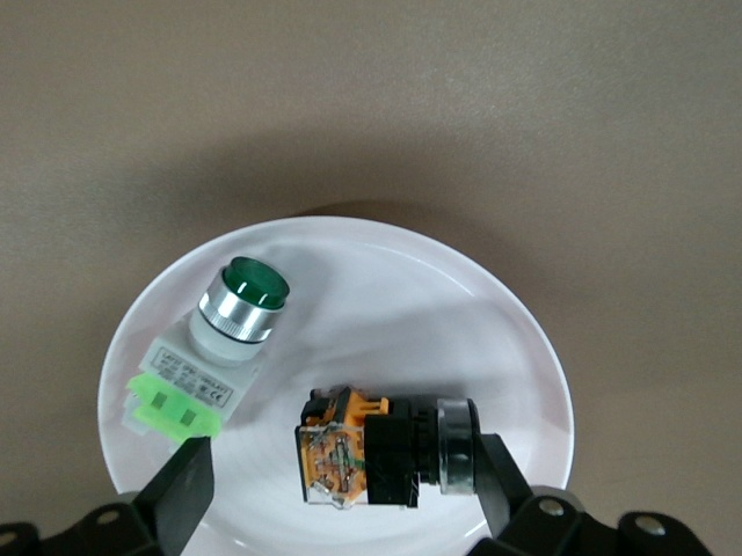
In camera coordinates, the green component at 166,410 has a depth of 160 mm.
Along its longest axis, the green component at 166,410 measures 35 mm.
